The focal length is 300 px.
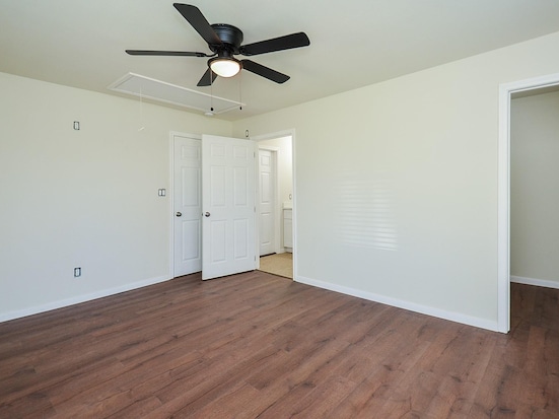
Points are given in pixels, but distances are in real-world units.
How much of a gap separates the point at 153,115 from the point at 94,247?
1928mm

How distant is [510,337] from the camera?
101 inches

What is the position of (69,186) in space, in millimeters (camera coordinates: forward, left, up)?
(3540, 2464, 274)

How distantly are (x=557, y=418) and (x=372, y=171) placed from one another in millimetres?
2491

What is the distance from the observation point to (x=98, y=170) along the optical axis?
148 inches

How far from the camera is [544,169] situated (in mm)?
3875

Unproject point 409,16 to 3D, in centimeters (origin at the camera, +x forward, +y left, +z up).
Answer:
(212, -93, 138)

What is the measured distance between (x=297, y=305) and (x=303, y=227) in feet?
3.96

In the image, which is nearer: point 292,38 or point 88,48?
point 292,38

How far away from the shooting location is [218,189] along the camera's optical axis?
180 inches

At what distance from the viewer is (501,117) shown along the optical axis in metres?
2.61

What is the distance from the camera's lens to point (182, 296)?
3.77 m

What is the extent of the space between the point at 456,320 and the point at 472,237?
2.72 ft

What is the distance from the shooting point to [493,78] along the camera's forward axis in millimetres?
2651

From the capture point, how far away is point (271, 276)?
4.62 m

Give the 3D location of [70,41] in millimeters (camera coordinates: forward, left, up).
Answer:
(2469, 1710, 1379)

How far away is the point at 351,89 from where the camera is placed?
3608 millimetres

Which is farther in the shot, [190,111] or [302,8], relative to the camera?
[190,111]

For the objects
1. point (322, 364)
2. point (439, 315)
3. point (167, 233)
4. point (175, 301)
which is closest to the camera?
point (322, 364)

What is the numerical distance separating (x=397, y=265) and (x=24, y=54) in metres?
4.16

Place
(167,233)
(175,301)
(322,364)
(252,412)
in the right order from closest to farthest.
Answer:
(252,412), (322,364), (175,301), (167,233)

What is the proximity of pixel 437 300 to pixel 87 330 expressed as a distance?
3.48 m

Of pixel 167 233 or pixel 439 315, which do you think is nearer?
pixel 439 315
